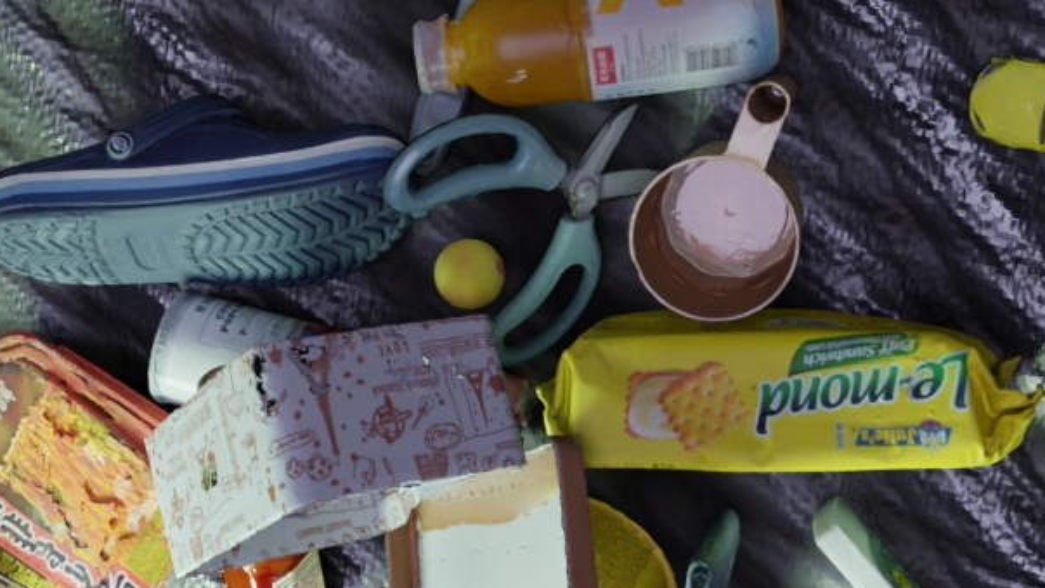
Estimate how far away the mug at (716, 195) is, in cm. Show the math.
Endpoints: (750, 88), (750, 315)
Actual span ≈ 11.8 cm
Span in pixels = 315 - 88 = 227 px
Focal length ≈ 1590 px
Depth = focal length * actual span / span in pixels = 1590 * 11.8 / 227 = 82.7 cm
